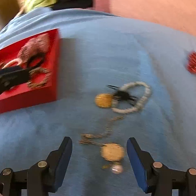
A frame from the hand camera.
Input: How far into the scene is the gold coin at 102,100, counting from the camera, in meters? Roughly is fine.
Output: 0.19 meters
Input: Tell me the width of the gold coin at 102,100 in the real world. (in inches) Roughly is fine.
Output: 1 inch
